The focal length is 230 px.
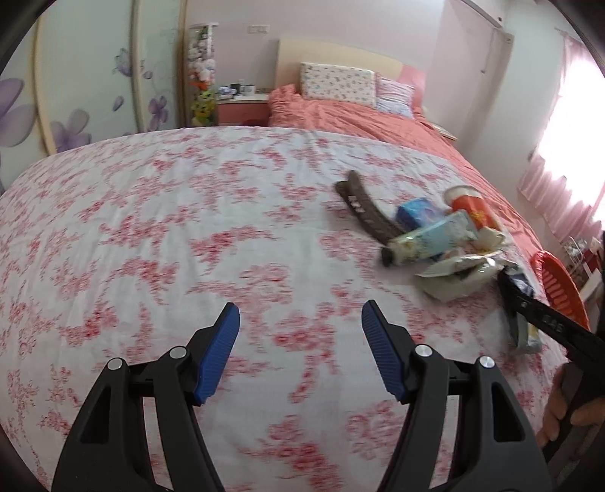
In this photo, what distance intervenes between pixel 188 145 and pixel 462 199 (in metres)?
0.397

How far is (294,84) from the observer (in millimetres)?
1686

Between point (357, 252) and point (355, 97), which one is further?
point (355, 97)

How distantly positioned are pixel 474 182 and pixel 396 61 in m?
1.507

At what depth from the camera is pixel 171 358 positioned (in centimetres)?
6.6

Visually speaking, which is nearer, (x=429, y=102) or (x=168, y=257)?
(x=168, y=257)

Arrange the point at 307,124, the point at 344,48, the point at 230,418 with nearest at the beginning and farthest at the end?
the point at 230,418
the point at 307,124
the point at 344,48

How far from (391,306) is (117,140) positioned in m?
0.535

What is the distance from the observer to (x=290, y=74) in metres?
1.624

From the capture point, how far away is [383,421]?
0.353ft

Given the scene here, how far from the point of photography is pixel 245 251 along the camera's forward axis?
0.184 m

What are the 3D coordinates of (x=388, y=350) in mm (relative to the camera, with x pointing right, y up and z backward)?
(34, -40, -80)

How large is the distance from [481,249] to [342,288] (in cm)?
19.4

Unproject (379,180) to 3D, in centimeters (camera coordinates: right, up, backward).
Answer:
(10.6, 9.2, -29.7)

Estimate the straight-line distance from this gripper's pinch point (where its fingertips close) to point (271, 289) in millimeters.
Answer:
40

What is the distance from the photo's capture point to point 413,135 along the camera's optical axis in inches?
56.45

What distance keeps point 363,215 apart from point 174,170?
234 mm

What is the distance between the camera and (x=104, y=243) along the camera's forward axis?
6.45 inches

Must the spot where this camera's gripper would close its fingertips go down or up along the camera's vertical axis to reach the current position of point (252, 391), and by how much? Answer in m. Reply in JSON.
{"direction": "down", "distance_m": 0.048}

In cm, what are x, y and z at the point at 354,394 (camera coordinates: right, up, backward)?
(3.2, -9.0, -12.0)

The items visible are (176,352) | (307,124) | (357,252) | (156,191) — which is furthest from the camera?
(307,124)

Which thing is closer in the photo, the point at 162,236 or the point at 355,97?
the point at 162,236

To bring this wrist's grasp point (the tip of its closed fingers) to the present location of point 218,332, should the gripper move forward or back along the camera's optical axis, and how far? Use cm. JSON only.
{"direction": "back", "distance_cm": 4.2}

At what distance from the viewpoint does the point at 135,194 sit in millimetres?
217

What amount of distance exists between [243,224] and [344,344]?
5.19 inches

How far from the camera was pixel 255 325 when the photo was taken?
0.144 metres

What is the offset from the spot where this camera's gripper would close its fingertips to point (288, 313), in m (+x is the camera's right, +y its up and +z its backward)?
(-0.009, -0.010, -0.023)
